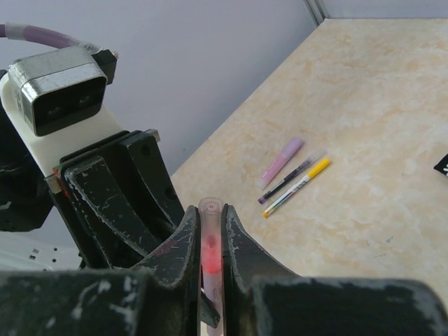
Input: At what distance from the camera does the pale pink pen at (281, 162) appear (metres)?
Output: Around 0.551 metres
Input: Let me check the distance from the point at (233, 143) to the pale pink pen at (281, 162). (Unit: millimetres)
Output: Around 180 millimetres
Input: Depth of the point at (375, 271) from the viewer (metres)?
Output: Around 0.363 metres
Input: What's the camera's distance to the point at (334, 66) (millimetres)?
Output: Around 645 millimetres
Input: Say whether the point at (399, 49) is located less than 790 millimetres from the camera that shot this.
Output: Yes
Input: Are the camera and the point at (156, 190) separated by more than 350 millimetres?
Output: No
